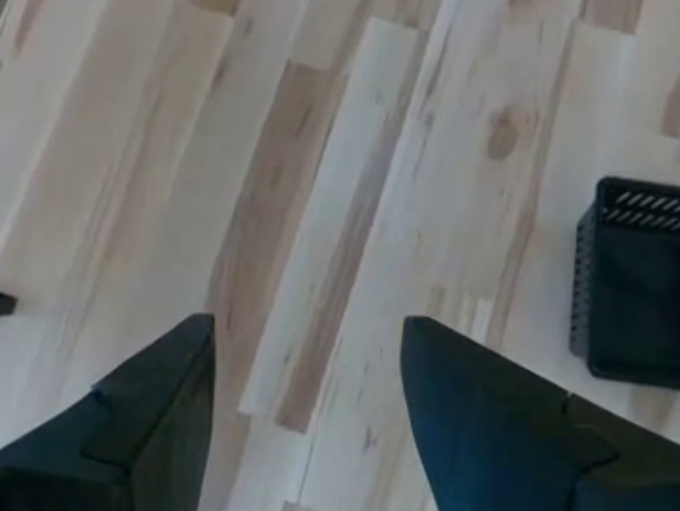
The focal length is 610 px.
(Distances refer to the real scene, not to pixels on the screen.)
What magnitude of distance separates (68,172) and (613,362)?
0.366 meters

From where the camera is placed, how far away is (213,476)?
0.370 metres

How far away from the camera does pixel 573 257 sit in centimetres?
41.5

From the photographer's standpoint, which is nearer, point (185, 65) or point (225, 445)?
point (225, 445)

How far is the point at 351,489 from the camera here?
1.241 feet

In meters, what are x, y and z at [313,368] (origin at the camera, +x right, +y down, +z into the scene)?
(-0.018, 0.071, 0.387)

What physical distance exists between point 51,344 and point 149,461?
35.2 cm

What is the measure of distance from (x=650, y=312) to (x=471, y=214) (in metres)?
0.127

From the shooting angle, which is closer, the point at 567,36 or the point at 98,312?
the point at 98,312

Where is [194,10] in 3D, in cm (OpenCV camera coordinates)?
(-10.2, -17.2, 41.4)

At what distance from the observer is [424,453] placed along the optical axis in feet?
0.321

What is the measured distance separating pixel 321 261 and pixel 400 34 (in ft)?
0.553

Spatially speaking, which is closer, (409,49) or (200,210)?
(200,210)

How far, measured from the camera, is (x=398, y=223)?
406 mm

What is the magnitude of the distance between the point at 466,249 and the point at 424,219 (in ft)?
0.108

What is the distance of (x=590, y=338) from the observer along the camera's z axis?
365 millimetres

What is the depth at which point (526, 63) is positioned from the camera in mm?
433

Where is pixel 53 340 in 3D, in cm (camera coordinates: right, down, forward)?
(-18.2, 5.4, 37.0)

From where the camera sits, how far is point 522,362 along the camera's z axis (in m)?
0.401

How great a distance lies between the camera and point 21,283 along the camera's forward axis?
37.3 centimetres
